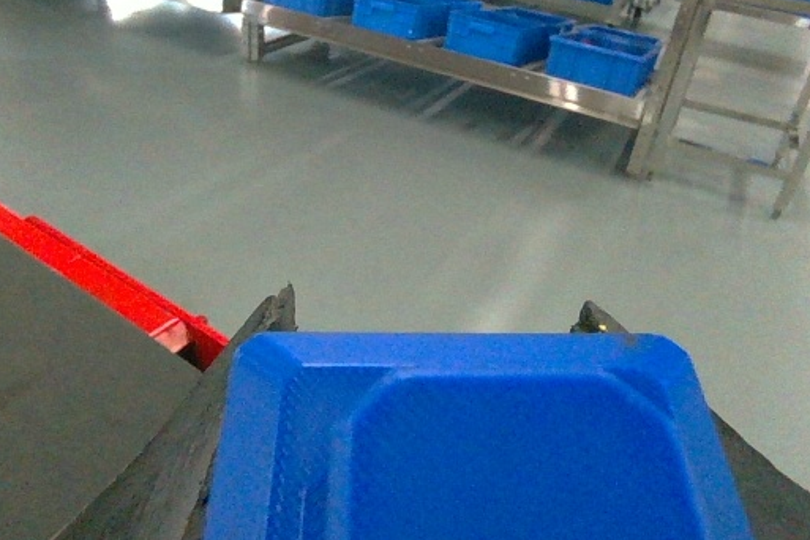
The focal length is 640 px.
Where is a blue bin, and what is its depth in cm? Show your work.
Pixel: (447, 441)
Endpoints: (221, 440), (719, 440)
Size in pixels = 719 − 221 = 498 px
Actual size ≈ 5.0 cm
Depth = focal length × actual size ÷ size in pixels = 640 × 5.0 ÷ 498 = 6.4 cm
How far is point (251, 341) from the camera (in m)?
0.069
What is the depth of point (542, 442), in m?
0.061
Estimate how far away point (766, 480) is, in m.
0.068
